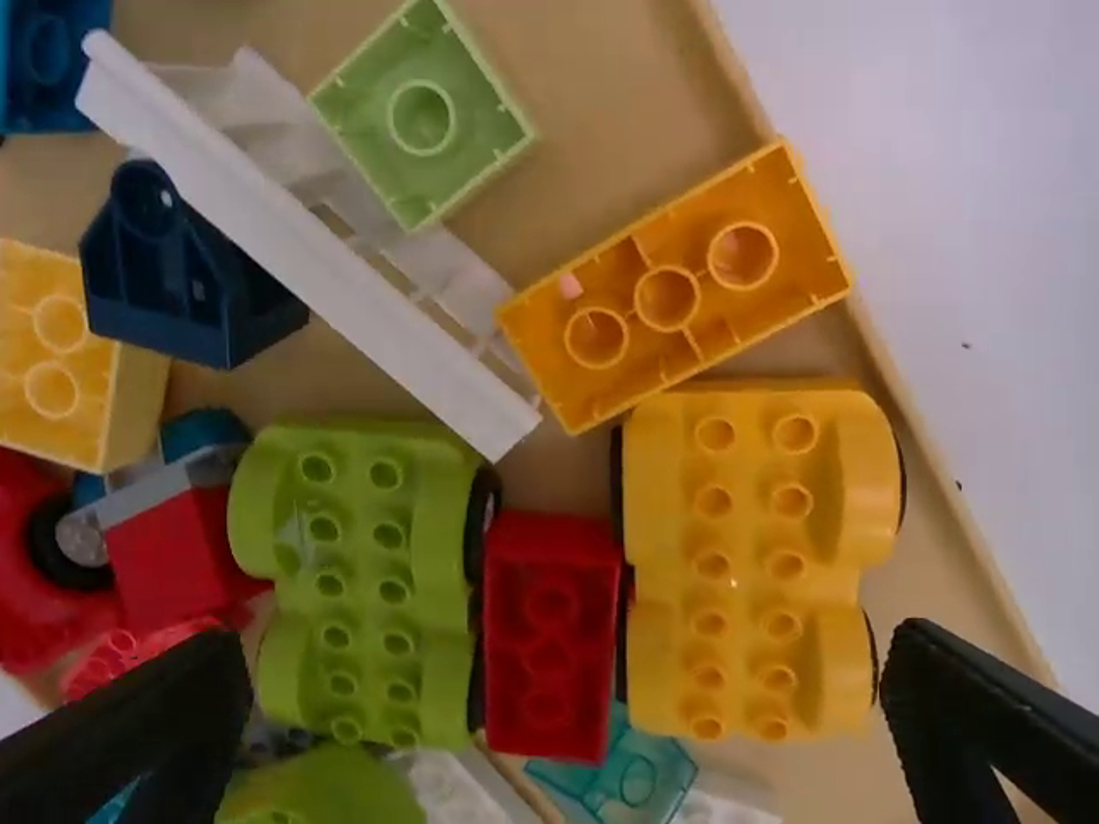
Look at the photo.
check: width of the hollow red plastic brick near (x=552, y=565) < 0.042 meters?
Yes.

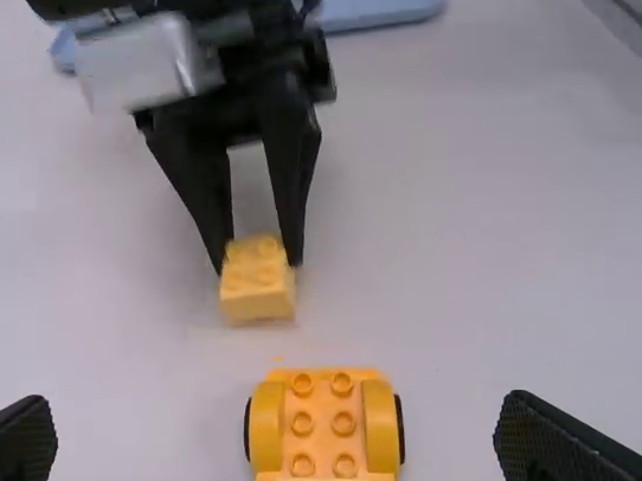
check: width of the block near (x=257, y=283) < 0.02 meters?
No.

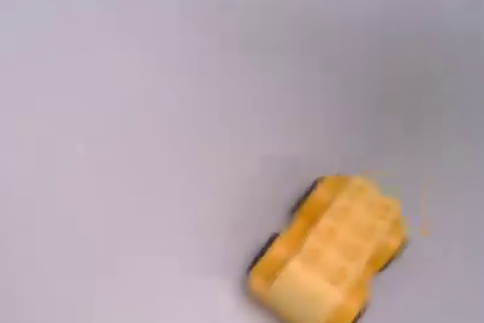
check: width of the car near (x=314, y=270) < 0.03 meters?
No.

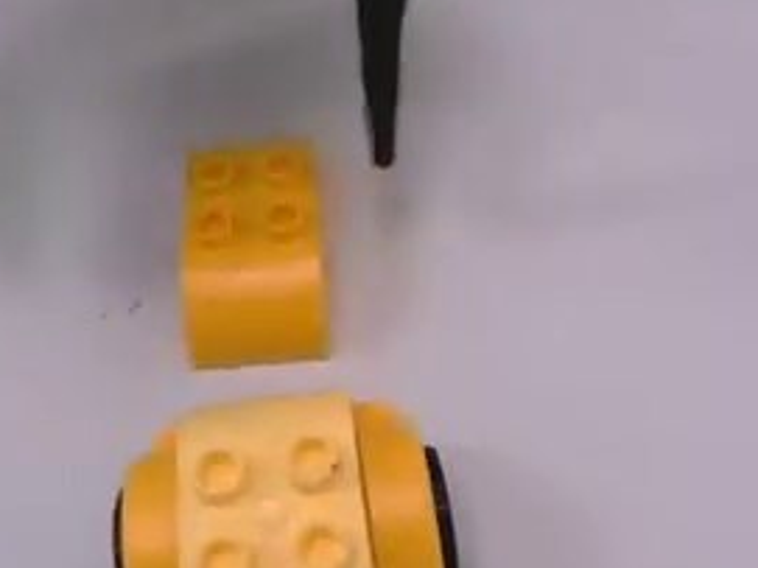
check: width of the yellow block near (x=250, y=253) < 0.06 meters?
Yes.

